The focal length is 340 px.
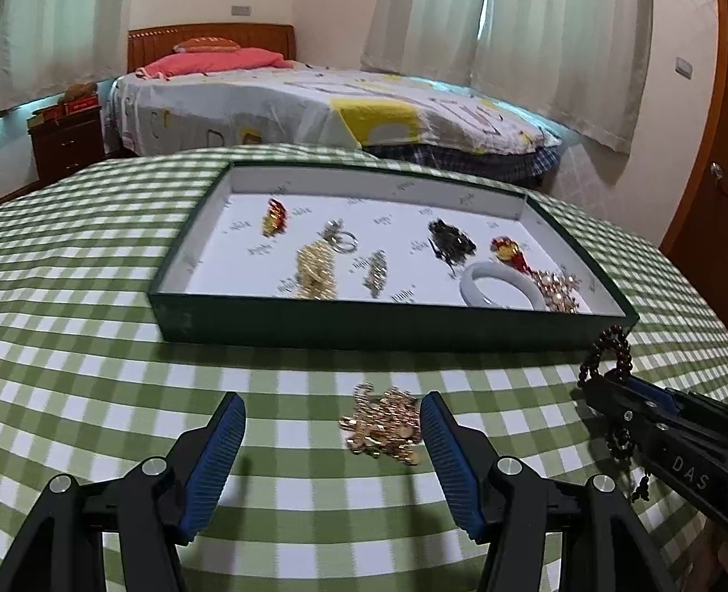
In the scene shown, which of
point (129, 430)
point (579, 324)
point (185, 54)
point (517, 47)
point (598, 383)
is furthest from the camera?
point (185, 54)

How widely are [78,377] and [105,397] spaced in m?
0.03

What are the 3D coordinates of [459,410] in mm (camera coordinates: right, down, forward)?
(50, 58, 165)

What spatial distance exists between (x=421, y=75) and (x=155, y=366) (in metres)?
2.08

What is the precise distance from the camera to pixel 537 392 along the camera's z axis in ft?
0.60

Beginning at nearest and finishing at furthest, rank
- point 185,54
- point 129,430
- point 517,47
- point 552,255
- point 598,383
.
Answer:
1. point 129,430
2. point 598,383
3. point 552,255
4. point 517,47
5. point 185,54

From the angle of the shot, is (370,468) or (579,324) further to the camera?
(579,324)

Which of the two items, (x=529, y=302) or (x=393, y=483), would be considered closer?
(x=393, y=483)

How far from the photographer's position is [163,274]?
164mm

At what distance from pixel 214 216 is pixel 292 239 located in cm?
7.2

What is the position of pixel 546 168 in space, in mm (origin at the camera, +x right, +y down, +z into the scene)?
(823, -573, 1308)

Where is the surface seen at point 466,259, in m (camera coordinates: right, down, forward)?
(0.088, -0.032, 0.284)

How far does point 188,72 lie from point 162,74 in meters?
0.16

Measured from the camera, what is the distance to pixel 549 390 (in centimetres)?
18.4

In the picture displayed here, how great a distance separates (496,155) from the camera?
984 millimetres

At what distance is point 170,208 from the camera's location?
290 mm

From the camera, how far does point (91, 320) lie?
0.17 m

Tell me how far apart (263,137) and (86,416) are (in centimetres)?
64.3

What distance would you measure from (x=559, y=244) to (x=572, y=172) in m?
1.55

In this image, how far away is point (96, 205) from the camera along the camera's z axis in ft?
0.94

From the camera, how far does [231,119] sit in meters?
0.68

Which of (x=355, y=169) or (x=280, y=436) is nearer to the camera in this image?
(x=280, y=436)

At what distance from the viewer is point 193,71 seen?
4.784 feet
